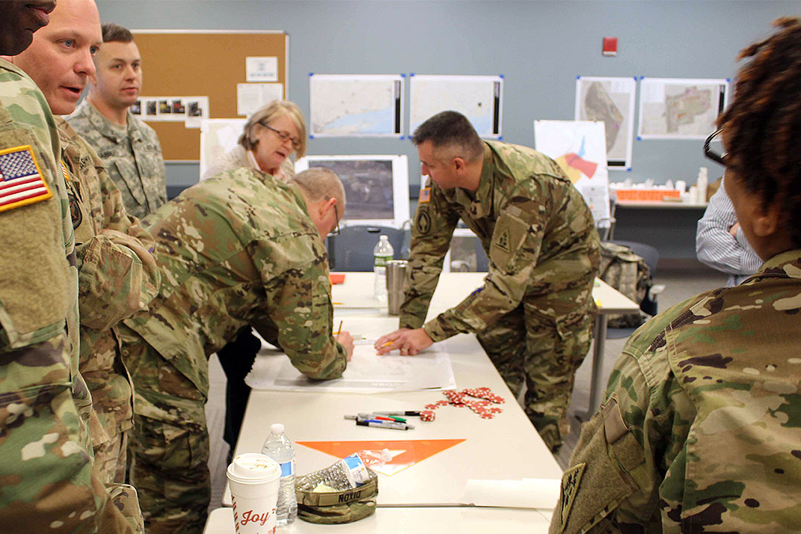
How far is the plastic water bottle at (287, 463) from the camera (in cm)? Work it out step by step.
Opposite edges: (272, 424), (292, 522)
Actual size ≈ 19.0 cm
Apparent size = √((292 − 272)² + (522 − 424)²) = 100 px
Focal length ≈ 630 px
Depth = focal length × actual size ÷ apparent size = 630 × 19.0 ÷ 100 = 119.7 cm
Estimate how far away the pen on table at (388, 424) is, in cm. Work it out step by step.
Opposite edges: (355, 421), (413, 427)
Actual size ≈ 14.4 cm
Apparent size = √((413 − 355)² + (427 − 421)²) = 58 px
Depth = focal length × actual size ÷ apparent size = 630 × 14.4 ÷ 58 = 156.4 cm
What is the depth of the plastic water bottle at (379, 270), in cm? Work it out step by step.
Opposite edges: (383, 234), (383, 301)
Actual size ≈ 31.1 cm
Apparent size = 301 − 234 = 67 px
Depth = focal length × actual size ÷ apparent size = 630 × 31.1 ÷ 67 = 292.4 cm
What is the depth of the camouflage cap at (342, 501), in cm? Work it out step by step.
Opposite edges: (297, 511), (378, 493)
Actual size ≈ 15.4 cm
Apparent size = √((378 − 297)² + (511 − 493)²) = 83 px
Depth = focal length × actual size ÷ apparent size = 630 × 15.4 ÷ 83 = 116.9 cm
